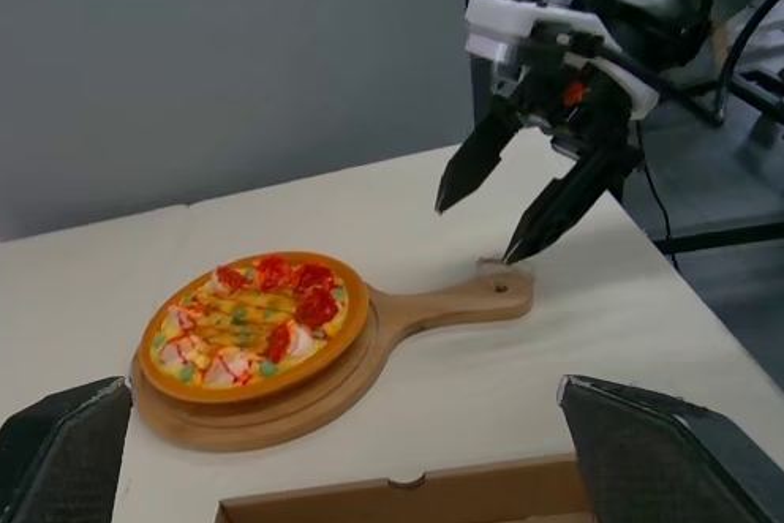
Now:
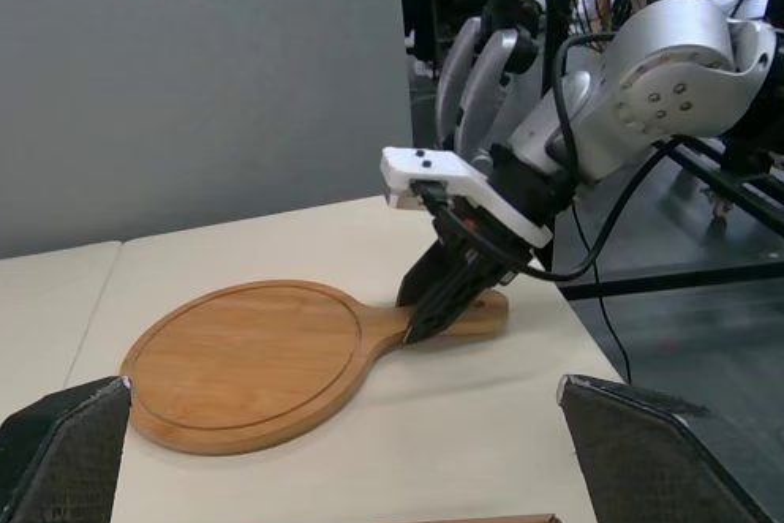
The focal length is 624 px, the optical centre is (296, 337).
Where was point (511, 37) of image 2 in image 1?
out of view
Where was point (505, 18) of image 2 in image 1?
out of view
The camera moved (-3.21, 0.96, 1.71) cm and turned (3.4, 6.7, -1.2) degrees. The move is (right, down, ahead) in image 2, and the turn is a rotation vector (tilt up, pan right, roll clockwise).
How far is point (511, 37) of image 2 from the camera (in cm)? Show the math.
Match in image 1: out of view, so can't triangulate
Estimated depth ≈ 111.1 cm
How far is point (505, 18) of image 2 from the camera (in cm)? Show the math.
Match in image 1: out of view, so can't triangulate
Estimated depth ≈ 112.3 cm
